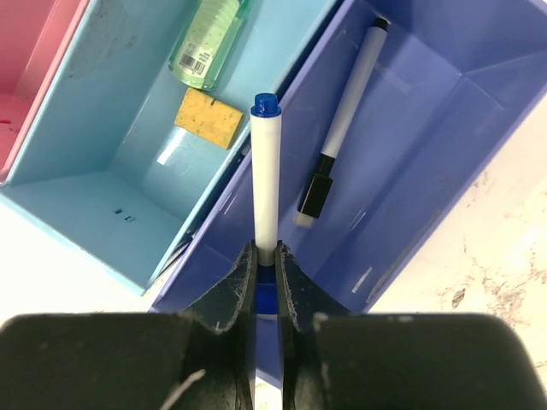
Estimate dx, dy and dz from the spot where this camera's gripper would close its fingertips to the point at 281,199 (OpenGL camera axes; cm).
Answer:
(0.7, 2.4, -4.4)

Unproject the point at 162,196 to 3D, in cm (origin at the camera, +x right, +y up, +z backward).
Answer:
(-6.6, 0.5, -20.3)

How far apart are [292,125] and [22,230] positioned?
0.192 meters

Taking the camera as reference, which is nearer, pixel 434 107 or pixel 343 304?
pixel 343 304

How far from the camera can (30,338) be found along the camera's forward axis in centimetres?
3.3

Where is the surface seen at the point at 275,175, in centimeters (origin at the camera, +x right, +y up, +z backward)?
(0.1, 0.9, -10.4)

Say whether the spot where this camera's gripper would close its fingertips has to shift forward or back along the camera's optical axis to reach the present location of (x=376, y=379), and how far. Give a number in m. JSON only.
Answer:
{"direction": "back", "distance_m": 0.114}

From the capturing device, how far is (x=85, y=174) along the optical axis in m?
0.183

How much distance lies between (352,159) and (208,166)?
8.3 centimetres

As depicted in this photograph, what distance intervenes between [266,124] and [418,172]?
108 mm

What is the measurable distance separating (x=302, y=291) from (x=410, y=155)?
123mm

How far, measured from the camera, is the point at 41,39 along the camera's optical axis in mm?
193

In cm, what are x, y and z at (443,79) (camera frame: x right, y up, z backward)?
(9.0, 6.6, -17.4)

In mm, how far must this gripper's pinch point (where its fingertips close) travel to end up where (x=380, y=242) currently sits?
57

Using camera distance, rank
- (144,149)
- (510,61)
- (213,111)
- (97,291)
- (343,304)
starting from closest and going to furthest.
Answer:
(343,304) → (510,61) → (213,111) → (144,149) → (97,291)

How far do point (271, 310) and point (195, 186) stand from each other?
0.343 feet

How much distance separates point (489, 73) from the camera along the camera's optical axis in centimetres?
15.3

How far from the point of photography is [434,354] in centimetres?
3.2

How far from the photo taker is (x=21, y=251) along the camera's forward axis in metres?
0.224

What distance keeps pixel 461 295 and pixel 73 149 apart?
0.227 m

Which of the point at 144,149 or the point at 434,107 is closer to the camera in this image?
the point at 434,107

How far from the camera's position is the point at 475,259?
193 mm

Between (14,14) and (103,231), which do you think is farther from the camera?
(14,14)

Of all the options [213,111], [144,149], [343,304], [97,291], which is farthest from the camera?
[97,291]

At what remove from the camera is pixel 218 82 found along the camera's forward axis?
183 millimetres

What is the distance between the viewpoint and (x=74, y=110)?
0.142 m

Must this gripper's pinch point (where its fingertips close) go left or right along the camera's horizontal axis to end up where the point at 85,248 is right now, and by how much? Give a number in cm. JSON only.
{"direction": "left", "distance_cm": 7.6}
